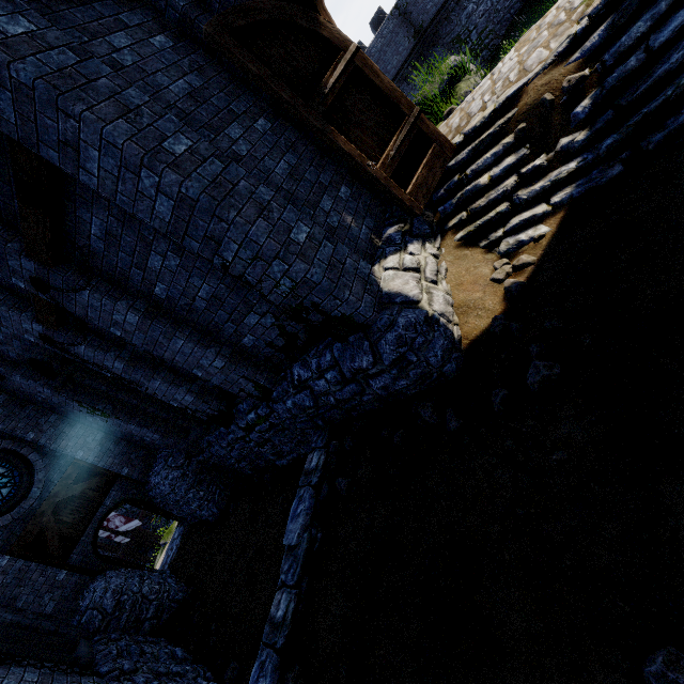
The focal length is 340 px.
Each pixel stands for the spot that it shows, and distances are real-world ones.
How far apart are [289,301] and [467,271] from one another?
2.54m

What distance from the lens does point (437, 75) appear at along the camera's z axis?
30.3 ft

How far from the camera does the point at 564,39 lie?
4438 mm

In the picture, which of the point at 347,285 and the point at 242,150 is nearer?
the point at 347,285

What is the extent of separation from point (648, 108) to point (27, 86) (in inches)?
231

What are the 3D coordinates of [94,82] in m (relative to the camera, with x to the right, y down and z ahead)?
(-2.32, -2.43, 3.21)

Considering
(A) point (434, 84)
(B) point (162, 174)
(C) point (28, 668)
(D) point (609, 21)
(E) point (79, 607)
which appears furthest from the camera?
(E) point (79, 607)

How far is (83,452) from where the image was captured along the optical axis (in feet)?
37.6

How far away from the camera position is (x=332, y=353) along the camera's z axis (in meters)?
4.91

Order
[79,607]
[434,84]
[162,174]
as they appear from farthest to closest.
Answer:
[79,607] → [434,84] → [162,174]

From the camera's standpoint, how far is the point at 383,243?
536 cm

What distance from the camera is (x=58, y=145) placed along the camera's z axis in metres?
3.30

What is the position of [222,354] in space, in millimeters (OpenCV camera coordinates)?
(-2051, 212, 5887)

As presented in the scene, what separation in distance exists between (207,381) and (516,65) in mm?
7732

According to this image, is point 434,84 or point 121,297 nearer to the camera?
point 121,297

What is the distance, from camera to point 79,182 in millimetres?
3939

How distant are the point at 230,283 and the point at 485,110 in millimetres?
4805

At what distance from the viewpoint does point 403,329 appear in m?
4.07

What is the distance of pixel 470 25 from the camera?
78.7ft

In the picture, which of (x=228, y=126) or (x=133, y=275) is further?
(x=133, y=275)

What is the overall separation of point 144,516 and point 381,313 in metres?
31.5

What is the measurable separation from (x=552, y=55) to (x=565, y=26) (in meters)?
0.61

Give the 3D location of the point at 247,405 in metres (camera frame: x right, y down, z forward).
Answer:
(-1.97, 1.32, 7.12)
